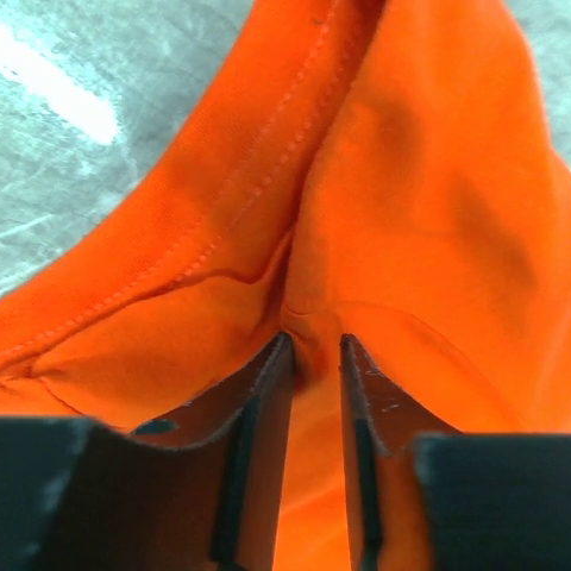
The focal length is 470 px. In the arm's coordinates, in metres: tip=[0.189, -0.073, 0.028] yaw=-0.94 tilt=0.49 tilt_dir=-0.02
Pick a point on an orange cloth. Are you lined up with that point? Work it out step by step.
Orange cloth: pixel (364, 181)
Where the gripper would land: (309, 329)
Gap right in the image ≈ 0.019 m
Gap up in the image ≈ 0.048 m
Image right, in the arm's axes = (cos(yaw), sin(yaw)) = (cos(-0.94), sin(-0.94)) = (0.590, -0.808)
Image up, in the arm's axes = (-sin(yaw), cos(yaw)) = (0.808, 0.590)
Move = gap right * image right + gap up * image up = 0.019 * (0.590, -0.808) + 0.048 * (0.808, 0.590) = (0.050, 0.013) m
Target = tip + move = (0.189, -0.073) + (0.050, 0.013) = (0.239, -0.060) m
Distance to move = sqrt(0.050^2 + 0.013^2) = 0.052 m
Lined up (within 0.02 m)? 0.052 >= 0.02, so no
